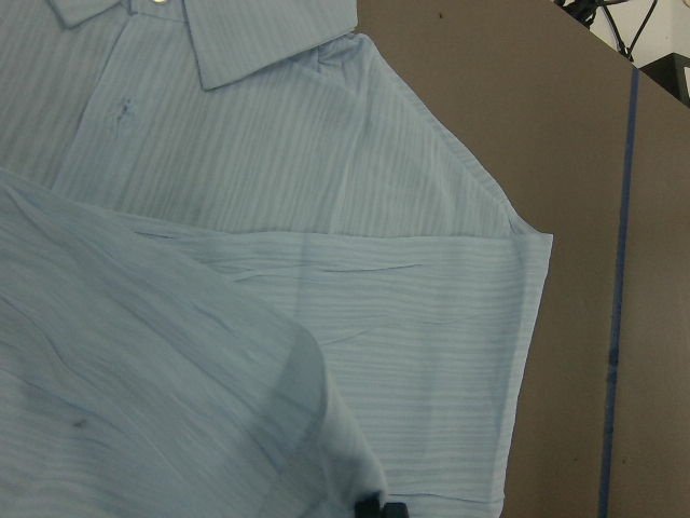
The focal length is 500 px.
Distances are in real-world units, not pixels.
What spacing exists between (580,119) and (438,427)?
279 mm

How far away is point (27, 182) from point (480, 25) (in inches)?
12.24

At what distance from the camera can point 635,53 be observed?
651mm

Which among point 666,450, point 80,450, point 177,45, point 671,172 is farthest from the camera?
point 671,172

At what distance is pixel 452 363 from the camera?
0.303 metres

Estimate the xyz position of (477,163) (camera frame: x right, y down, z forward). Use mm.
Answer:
(89, -67, 340)

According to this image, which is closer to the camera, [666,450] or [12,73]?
[12,73]

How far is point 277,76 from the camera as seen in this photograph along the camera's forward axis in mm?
275

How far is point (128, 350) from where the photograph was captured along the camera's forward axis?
21.4cm

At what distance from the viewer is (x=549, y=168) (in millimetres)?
379

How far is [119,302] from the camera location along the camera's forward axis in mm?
217

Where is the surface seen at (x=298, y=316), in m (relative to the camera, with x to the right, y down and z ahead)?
(-0.025, 0.028, 0.259)

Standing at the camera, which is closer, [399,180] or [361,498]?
[361,498]

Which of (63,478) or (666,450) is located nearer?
(63,478)

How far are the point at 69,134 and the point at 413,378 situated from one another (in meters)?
0.213

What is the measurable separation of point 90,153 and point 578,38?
0.394 meters

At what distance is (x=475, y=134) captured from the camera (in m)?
0.346

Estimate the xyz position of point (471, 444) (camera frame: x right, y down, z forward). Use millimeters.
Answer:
(74, 107, 296)

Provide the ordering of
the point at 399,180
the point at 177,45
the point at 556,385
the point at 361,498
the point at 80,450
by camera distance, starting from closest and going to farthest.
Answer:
the point at 361,498 < the point at 80,450 < the point at 177,45 < the point at 399,180 < the point at 556,385

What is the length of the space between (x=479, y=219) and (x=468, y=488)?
165mm

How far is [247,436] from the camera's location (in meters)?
0.223

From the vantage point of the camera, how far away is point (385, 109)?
307mm

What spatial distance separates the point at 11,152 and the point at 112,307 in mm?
76
